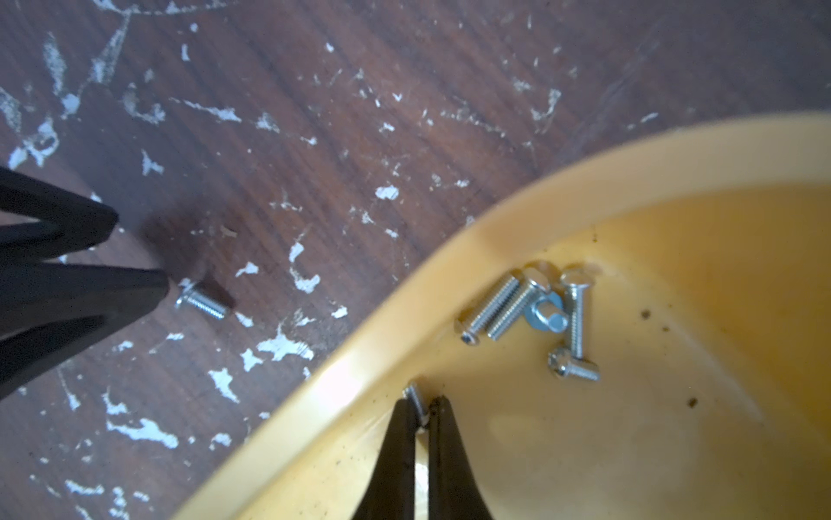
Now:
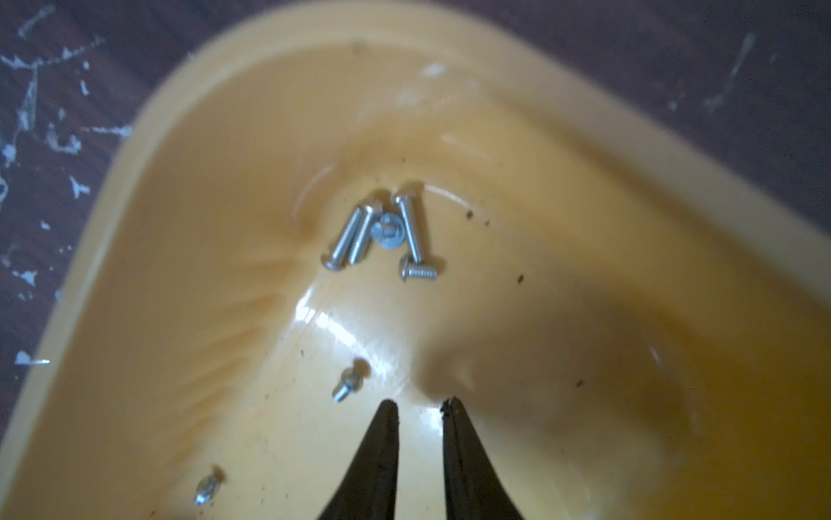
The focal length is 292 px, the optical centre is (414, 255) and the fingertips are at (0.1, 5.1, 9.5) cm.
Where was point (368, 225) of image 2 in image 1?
[524, 300]
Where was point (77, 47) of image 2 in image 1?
[187, 4]
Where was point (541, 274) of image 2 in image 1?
[722, 404]
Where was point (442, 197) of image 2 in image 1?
[619, 287]
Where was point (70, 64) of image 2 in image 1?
[174, 21]
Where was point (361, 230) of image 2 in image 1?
[513, 304]
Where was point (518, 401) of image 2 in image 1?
out of view
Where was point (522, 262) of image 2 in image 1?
[700, 384]
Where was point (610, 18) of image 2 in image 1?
out of view
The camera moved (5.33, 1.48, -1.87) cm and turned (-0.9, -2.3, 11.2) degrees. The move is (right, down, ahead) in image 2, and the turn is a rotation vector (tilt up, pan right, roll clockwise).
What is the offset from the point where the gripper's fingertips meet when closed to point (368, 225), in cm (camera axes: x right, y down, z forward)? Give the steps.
In image 1: (524, 300)
Lens distortion: small
Corrected for the turn = (524, 300) rotated by (0.9, 2.3, -11.2) degrees = (544, 272)
Shift in x = 544 − 368 = 176 px
Pixels from centre = 544 − 414 = 130 px
Depth = (focal length × move right − pixels from centre × move ahead) ÷ shift = (292 × 5.33 − 130 × (-1.87)) ÷ 176 = (1556.36 − (-243.1)) ÷ 176 = 1799.46 ÷ 176 = 10.2 cm
Right of the camera = (x − centre x) × depth ÷ focal length = (368 − 414) × 10.2 ÷ 292 = -1.6 cm
Down from the camera = (y − centre y) × depth ÷ focal length = (225 − 255) × 10.2 ÷ 292 = -1.0 cm
Offset = (right, down, depth) − fingertips = (-1.6, -1.0, 10.2) − (0.1, 5.1, 9.5) = (-1.7, -6.1, 0.7) cm
Between the fingers? no
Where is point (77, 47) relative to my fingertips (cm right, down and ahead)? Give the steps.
In image 1: (187, 4)
Lens distortion: small
Corrected for the turn = (187, 4) rotated by (0.9, 2.3, -11.2) degrees = (159, 51)
Shift in x = 159 − 77 = 82 px
Pixels from centre = 159 − 414 = -255 px
Depth = (focal length × move right − pixels from centre × move ahead) ÷ shift = (292 × 5.33 − (-255) × (-1.87)) ÷ 82 = (1556.36 − 476.85) ÷ 82 = 1079.51 ÷ 82 = 13.2 cm
Right of the camera ≈ -15.4 cm
Down from the camera ≈ -8.8 cm
Offset = (right, down, depth) − fingertips = (-15.4, -8.8, 13.2) − (0.1, 5.1, 9.5) = (-15.5, -13.9, 3.7) cm
Between the fingers? no
